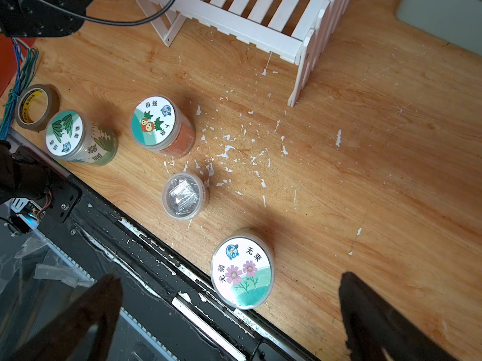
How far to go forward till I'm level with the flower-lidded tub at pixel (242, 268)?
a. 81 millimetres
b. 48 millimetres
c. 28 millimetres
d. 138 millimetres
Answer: d.
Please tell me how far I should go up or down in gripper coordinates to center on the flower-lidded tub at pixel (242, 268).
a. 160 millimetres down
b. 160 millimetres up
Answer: a.
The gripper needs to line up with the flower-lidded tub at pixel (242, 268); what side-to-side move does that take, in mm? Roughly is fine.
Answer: 17 millimetres to the right
